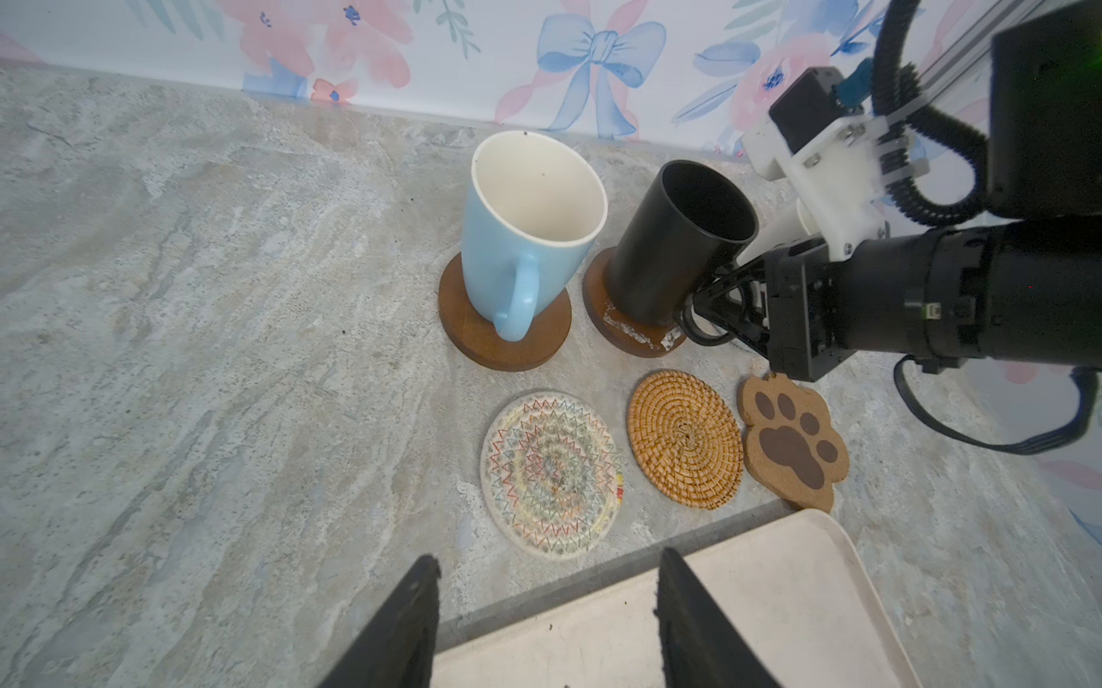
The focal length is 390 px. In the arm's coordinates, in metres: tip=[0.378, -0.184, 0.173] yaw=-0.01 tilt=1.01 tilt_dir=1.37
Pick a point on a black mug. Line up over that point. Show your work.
Black mug: at (667, 256)
Going straight down, the gripper lands at: (459, 585)
Gap right in the picture ≈ 0.118 m
Gap up in the picture ≈ 0.192 m
Picture right, in the arm's axes = (cos(yaw), sin(yaw)) = (cos(-0.01), sin(-0.01)) = (1.000, -0.010)
Picture up, in the arm's axes = (-sin(yaw), cos(yaw)) = (0.010, 1.000)
Move = gap right × picture right + gap up × picture up = 0.118 × (1.000, -0.010) + 0.192 × (0.010, 1.000) = (0.120, 0.191) m
New position = tip + move = (0.378, -0.184) + (0.120, 0.191) = (0.498, 0.007) m
Distance to move = √(0.120² + 0.191²) = 0.226 m
Lined up to begin with (within 0.02 m)? 0.226 ≥ 0.02, so no
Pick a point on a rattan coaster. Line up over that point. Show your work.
Rattan coaster: at (683, 431)
Going straight down, the gripper lands at: (459, 585)
Gap right in the picture ≈ 0.169 m
Gap up in the picture ≈ 0.102 m
Picture right, in the arm's axes = (cos(yaw), sin(yaw)) = (cos(-0.01), sin(-0.01)) = (1.000, -0.010)
Picture up, in the arm's axes = (-sin(yaw), cos(yaw)) = (0.010, 1.000)
Move = gap right × picture right + gap up × picture up = 0.169 × (1.000, -0.010) + 0.102 × (0.010, 1.000) = (0.170, 0.100) m
New position = tip + move = (0.378, -0.184) + (0.170, 0.100) = (0.548, -0.084) m
Distance to move = √(0.170² + 0.100²) = 0.197 m
Lined up to begin with (within 0.02 m)? 0.197 ≥ 0.02, so no
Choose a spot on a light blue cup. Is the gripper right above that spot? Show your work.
Light blue cup: at (537, 202)
Going straight down, the gripper lands at: (459, 585)
Gap right in the picture ≈ 0.021 m
Gap up in the picture ≈ 0.214 m
Picture right, in the arm's axes = (cos(yaw), sin(yaw)) = (cos(-0.01), sin(-0.01)) = (1.000, -0.010)
Picture up, in the arm's axes = (-sin(yaw), cos(yaw)) = (0.010, 1.000)
Move = gap right × picture right + gap up × picture up = 0.021 × (1.000, -0.010) + 0.214 × (0.010, 1.000) = (0.023, 0.214) m
New position = tip + move = (0.378, -0.184) + (0.023, 0.214) = (0.401, 0.030) m
Distance to move = √(0.023² + 0.214²) = 0.215 m
Lined up (within 0.02 m)? 0.215 ≥ 0.02, so no
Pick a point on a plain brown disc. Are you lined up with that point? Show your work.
Plain brown disc: at (472, 333)
Going straight down, the gripper lands at: (459, 585)
Gap right in the picture ≈ -0.008 m (measured in the arm's xy plane; from this camera angle, the point appears right of the landing spot)
Gap up in the picture ≈ 0.152 m
Picture right, in the arm's axes = (cos(yaw), sin(yaw)) = (cos(-0.01), sin(-0.01)) = (1.000, -0.010)
Picture up, in the arm's axes = (-sin(yaw), cos(yaw)) = (0.010, 1.000)
Move = gap right × picture right + gap up × picture up = -0.008 × (1.000, -0.010) + 0.152 × (0.010, 1.000) = (-0.006, 0.152) m
New position = tip + move = (0.378, -0.184) + (-0.006, 0.152) = (0.372, -0.032) m
Distance to move = √((-0.006)² + 0.152²) = 0.152 m
Lined up (within 0.02 m)? 0.152 ≥ 0.02, so no
